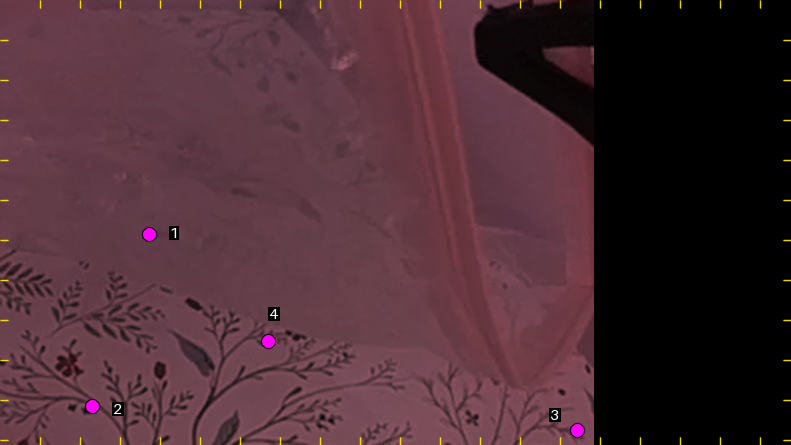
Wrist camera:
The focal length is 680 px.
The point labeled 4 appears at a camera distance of 15.0 in.
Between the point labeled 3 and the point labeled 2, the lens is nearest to the point labeled 2.
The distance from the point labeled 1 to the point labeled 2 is 4.6 in.
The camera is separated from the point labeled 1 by 15.3 in.
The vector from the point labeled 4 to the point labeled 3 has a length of 9.5 in.
